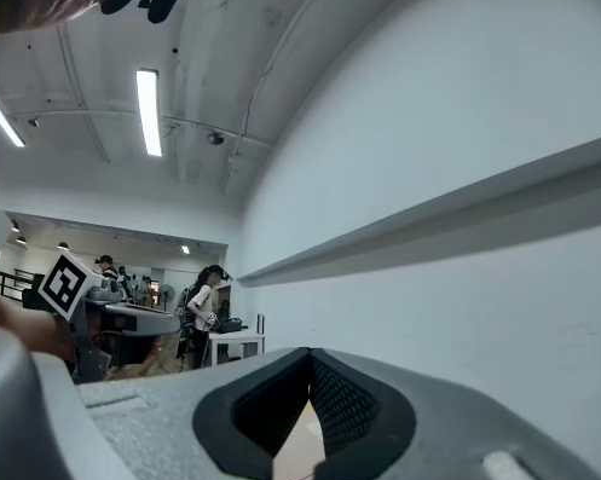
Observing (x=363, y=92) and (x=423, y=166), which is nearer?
(x=423, y=166)

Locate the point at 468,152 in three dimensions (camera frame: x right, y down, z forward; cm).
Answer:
(46.8, -26.4, 38.0)

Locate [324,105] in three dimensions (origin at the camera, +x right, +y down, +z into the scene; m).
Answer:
(0.167, -1.031, 1.245)

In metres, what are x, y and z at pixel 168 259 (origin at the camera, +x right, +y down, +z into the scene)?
(-3.605, 0.453, 4.443)

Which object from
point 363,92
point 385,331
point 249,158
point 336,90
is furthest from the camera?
point 249,158

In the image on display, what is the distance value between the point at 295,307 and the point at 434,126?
139.7 centimetres

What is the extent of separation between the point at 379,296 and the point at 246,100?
232.1cm

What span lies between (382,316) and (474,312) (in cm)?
37.7

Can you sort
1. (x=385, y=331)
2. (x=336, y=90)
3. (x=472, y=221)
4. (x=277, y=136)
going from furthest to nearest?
1. (x=277, y=136)
2. (x=336, y=90)
3. (x=385, y=331)
4. (x=472, y=221)

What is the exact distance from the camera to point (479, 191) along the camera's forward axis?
1.269ft

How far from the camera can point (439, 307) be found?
0.51m

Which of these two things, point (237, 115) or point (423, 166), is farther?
point (237, 115)

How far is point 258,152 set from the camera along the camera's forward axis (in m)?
2.43

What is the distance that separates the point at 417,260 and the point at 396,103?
67.9 cm

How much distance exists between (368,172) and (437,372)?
832mm

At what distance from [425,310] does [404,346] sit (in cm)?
17.3

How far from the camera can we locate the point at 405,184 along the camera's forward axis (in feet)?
1.85

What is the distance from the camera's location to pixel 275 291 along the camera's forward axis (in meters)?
1.82

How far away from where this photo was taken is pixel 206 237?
3.11 m

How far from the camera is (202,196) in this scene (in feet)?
10.62

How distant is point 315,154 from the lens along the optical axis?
121.8 cm

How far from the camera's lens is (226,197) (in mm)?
3463
